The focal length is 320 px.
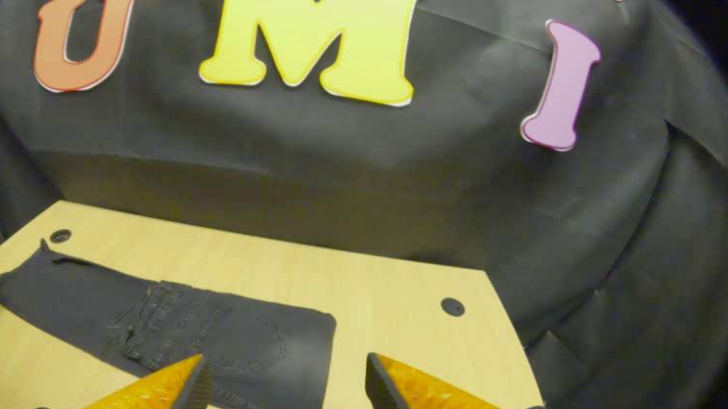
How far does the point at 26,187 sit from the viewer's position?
37.4 cm

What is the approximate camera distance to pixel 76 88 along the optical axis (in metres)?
0.333

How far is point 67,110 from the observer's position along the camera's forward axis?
347 mm

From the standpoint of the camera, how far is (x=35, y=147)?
356 millimetres

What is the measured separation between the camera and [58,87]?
32.3 cm

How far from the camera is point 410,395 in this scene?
0.097 metres

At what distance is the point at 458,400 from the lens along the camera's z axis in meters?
0.091

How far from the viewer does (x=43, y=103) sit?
325 mm
